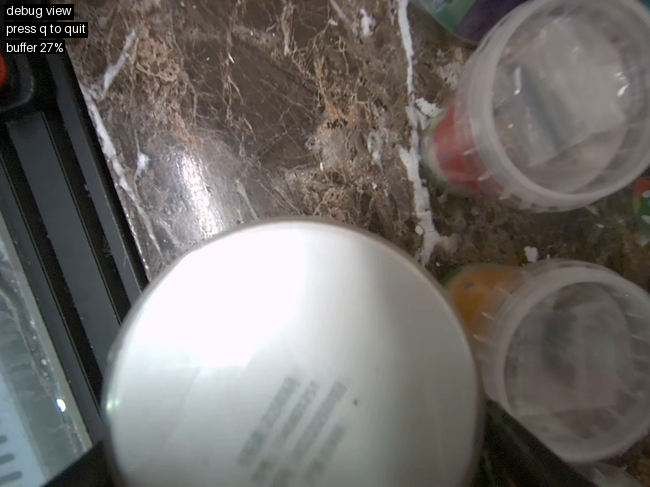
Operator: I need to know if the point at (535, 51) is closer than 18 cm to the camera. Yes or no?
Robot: yes
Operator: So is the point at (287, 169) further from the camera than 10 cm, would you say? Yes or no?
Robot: yes
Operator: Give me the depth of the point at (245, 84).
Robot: 14.8 cm
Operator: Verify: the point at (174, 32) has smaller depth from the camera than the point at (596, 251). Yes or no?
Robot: yes
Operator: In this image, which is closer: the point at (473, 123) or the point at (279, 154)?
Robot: the point at (473, 123)
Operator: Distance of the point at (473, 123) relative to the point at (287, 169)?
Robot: 9.3 cm
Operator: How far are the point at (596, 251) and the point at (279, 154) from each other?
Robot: 19.5 cm
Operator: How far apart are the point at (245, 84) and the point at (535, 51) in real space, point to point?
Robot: 12.9 cm
